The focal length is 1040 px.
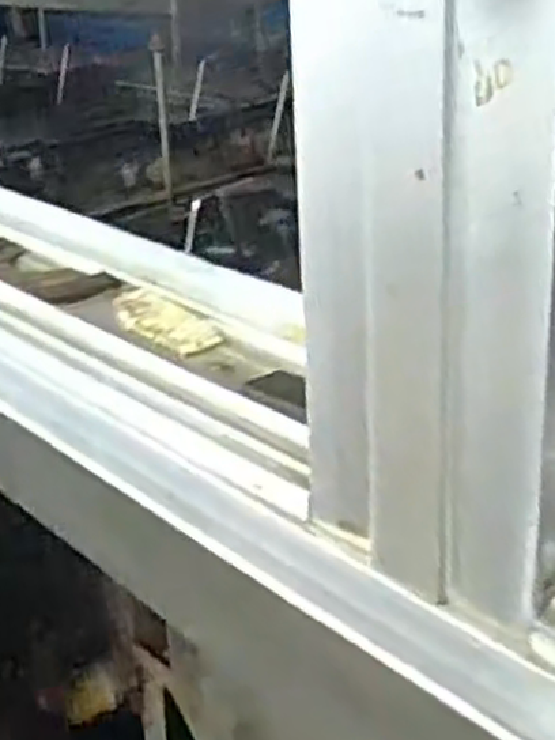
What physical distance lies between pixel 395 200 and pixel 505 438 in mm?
64

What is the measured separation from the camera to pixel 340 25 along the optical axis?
25.2cm

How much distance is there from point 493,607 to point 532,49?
14.4 cm

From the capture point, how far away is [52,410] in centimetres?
43.3

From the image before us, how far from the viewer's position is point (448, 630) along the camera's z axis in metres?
0.30

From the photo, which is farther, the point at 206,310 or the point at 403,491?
the point at 206,310

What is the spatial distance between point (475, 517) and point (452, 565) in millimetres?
19

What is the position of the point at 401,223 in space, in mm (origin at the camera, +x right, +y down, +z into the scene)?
(30, -36, 259)

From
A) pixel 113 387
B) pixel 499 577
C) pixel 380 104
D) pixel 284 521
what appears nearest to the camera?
pixel 380 104

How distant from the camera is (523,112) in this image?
8.95 inches

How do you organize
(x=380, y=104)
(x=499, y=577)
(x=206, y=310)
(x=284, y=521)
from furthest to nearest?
(x=206, y=310) → (x=284, y=521) → (x=499, y=577) → (x=380, y=104)

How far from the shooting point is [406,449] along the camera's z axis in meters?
0.29

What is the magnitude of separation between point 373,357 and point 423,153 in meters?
0.06

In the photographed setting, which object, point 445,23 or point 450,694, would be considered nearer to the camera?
point 445,23

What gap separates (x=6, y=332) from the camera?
0.46 metres

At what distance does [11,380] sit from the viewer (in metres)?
0.46

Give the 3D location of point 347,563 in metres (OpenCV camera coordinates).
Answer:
(0.021, 0.058, 0.321)

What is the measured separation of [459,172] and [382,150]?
2.2 centimetres

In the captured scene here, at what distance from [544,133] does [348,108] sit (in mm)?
54

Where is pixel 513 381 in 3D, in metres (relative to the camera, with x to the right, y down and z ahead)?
(0.056, 0.002, 0.255)

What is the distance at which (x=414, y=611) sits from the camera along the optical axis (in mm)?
306

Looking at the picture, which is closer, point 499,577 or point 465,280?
point 465,280

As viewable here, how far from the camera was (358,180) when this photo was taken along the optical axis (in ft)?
0.87
